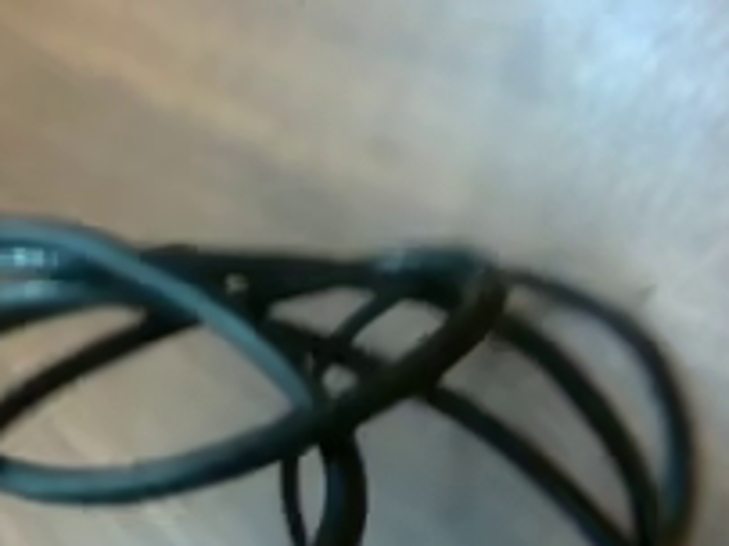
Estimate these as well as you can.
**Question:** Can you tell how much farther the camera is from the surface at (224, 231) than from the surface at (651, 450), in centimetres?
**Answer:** It's 11.4 cm farther away.

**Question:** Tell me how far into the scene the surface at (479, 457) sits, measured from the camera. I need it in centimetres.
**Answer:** Estimated at 36.5 cm.

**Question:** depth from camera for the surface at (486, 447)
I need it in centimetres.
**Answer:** Roughly 36.3 cm.

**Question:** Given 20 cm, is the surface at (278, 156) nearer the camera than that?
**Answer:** no

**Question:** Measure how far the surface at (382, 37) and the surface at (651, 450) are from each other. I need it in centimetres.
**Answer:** ~15.9 cm

